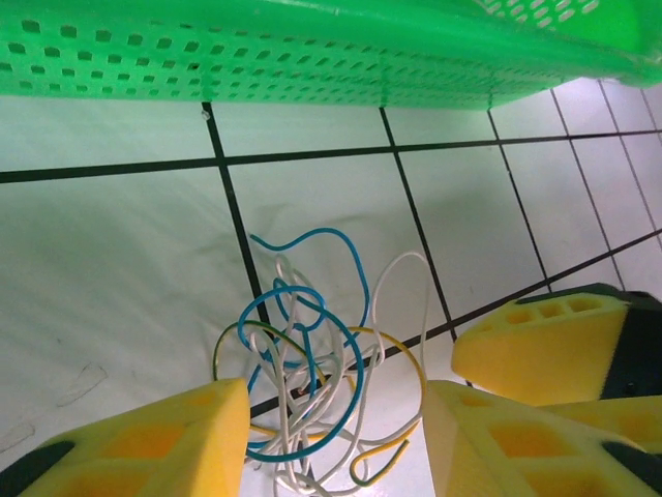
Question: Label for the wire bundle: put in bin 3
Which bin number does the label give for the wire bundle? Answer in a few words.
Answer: Bin 3

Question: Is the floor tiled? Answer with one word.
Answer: Yes

Question: which of the spot at pixel (x=597, y=447) and the spot at pixel (x=119, y=407) does the camera see from farther away
Answer: spot at pixel (x=119, y=407)

Question: Give the depth of the spot at pixel (x=410, y=403) relative to the camera. (Unit: millimetres) Digits only.
Answer: 192

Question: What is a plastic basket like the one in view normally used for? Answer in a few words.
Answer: Holding or carrying things

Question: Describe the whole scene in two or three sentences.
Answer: A tangle of white, blue, yellow and green wires lies on a floor of pale tiles with dark grout lines. A green plastic basket with small holes in its side sits at the top of the view. Yellow and black gripper fingers reach in from the bottom and right edges.

Question: what is distance of the spot at pixel (x=212, y=79) to the camera
(Unit: millimetres) Digits only.
Answer: 143

Question: The green basket located at (x=311, y=62) nearer to the lens than the spot at pixel (x=576, y=110)? Write 1 for yes and 0 for no.
Answer: 1

